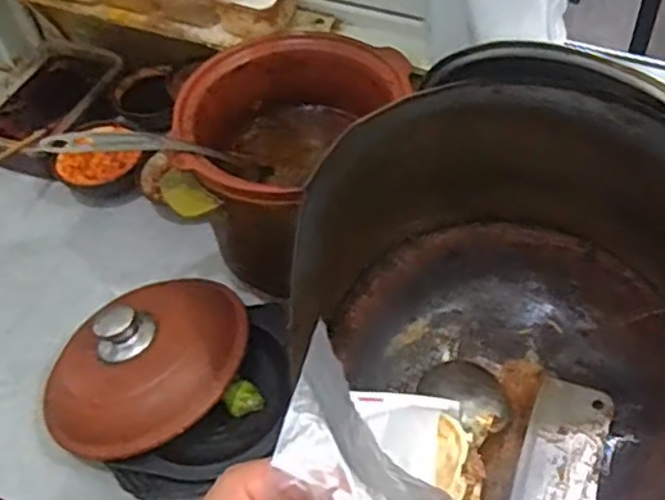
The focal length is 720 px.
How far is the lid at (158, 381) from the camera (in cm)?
72.3
